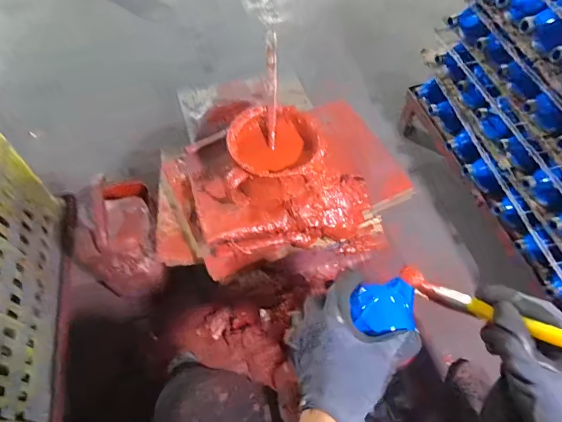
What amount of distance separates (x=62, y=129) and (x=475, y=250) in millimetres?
1382

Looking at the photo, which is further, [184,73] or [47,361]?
[184,73]

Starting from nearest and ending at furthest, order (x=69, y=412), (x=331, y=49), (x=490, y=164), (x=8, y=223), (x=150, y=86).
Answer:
(x=8, y=223), (x=69, y=412), (x=490, y=164), (x=331, y=49), (x=150, y=86)

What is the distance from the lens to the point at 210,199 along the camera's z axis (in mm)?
646

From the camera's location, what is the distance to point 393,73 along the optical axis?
139.9cm

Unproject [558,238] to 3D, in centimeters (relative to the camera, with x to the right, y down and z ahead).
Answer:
(54.9, 5.5, 76.2)

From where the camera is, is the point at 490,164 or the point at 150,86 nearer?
the point at 490,164

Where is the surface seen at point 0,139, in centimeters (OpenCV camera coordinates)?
(-52.3, -13.3, 71.8)

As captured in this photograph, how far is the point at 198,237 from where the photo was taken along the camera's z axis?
25.15 inches

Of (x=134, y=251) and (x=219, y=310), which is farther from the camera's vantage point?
(x=219, y=310)

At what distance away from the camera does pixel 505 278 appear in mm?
1184

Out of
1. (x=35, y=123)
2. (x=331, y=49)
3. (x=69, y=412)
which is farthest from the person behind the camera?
(x=331, y=49)

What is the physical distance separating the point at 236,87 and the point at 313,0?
1066 millimetres

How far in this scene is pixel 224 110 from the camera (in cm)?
109.2

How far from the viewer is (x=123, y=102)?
1.43m

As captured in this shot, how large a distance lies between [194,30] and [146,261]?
3.963ft

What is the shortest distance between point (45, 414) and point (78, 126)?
92.4cm

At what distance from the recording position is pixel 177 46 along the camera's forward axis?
5.130ft

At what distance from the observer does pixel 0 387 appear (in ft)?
2.02

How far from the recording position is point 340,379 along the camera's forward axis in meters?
0.34

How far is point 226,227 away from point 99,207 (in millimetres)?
263

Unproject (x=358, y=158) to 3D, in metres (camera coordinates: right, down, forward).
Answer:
(0.153, -0.105, 0.765)

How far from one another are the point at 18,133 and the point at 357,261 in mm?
1037
